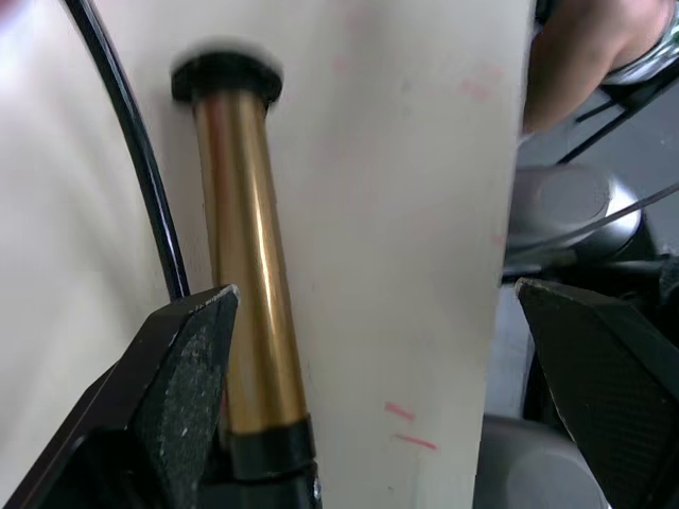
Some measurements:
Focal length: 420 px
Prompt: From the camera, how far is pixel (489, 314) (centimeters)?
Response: 20.8 cm

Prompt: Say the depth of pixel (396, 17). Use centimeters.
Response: 24.3 cm

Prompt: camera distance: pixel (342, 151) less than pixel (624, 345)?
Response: nope

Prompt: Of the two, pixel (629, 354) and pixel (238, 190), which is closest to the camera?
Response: pixel (629, 354)

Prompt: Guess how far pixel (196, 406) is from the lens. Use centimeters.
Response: 7.3 cm

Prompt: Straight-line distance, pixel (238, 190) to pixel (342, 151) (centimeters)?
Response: 6.8 cm

